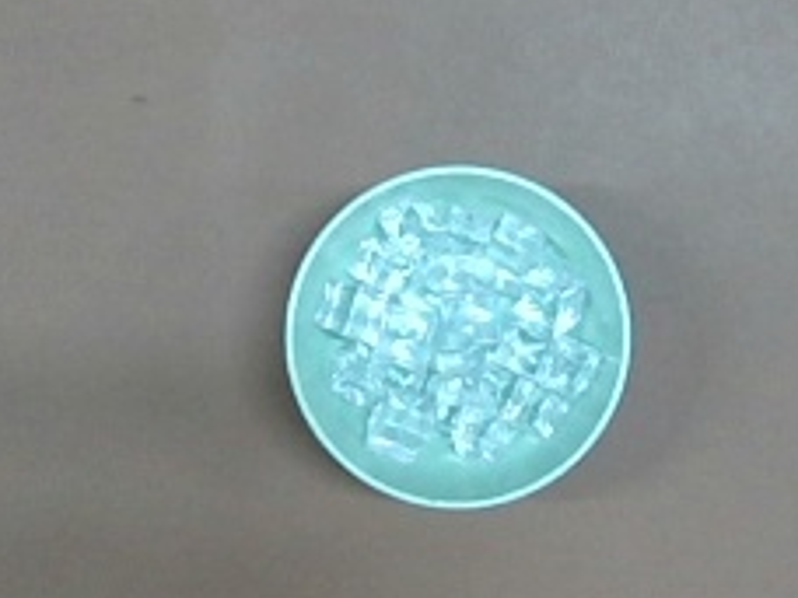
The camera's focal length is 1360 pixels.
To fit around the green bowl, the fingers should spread 13.8 cm.
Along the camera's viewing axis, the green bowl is 54.4 cm out.
